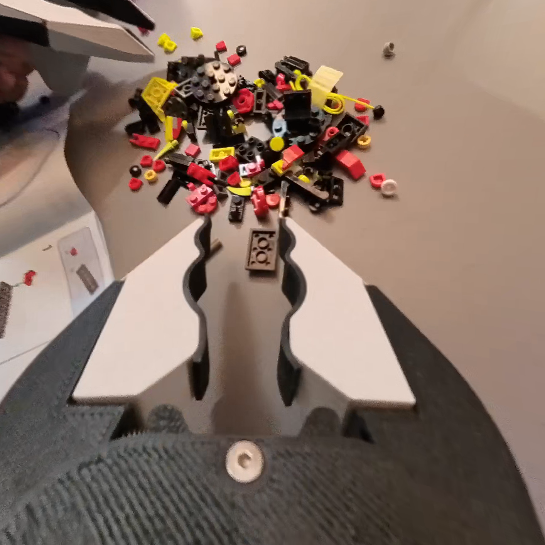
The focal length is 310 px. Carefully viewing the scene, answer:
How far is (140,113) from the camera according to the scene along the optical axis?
210mm

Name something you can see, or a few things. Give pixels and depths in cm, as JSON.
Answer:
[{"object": "black plate", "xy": [262, 250], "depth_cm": 16.7}]

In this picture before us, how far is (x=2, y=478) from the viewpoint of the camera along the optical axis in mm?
50

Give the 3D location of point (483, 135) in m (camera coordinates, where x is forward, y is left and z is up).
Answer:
(0.178, -0.116, 0.078)

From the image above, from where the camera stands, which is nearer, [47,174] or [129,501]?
[129,501]

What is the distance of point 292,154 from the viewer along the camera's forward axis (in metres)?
0.171

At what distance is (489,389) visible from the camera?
0.141m

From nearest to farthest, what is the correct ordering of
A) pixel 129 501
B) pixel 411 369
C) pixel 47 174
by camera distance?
1. pixel 129 501
2. pixel 411 369
3. pixel 47 174

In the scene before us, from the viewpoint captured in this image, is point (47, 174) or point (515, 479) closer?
point (515, 479)

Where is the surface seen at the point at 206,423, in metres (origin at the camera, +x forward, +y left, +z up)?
(0.149, 0.032, -0.069)

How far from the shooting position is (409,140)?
0.601 feet

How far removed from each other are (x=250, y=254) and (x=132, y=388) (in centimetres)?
11.2

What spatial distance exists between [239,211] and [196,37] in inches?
6.87

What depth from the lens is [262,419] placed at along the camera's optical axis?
14.7 cm

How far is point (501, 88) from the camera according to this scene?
0.612 feet

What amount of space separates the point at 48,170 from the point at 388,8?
26.5cm

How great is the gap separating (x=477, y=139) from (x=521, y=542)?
7.36 inches

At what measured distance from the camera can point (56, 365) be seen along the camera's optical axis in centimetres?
6.7
